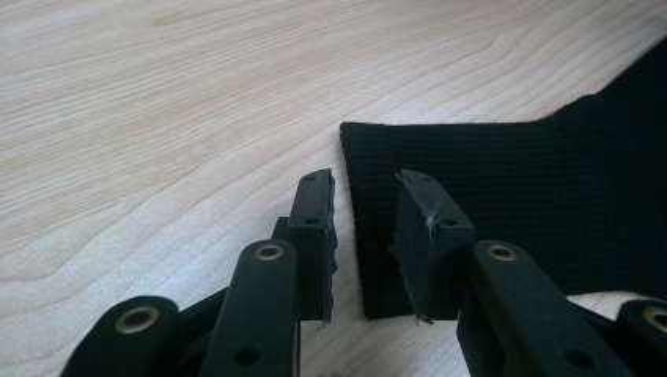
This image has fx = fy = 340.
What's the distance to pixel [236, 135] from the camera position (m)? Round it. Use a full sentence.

The range from the camera to pixel [236, 135] is 0.14 meters.

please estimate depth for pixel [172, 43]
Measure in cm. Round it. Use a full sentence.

Seen from the camera, pixel [172, 43] lies at a depth of 17 centimeters.

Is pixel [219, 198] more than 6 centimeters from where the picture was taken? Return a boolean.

true

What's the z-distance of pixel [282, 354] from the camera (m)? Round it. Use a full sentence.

The estimated depth of pixel [282, 354] from the camera is 0.05 meters.

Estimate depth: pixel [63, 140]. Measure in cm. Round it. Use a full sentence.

The camera sees pixel [63, 140] at a depth of 14 centimeters.

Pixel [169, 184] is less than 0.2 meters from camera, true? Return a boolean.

true

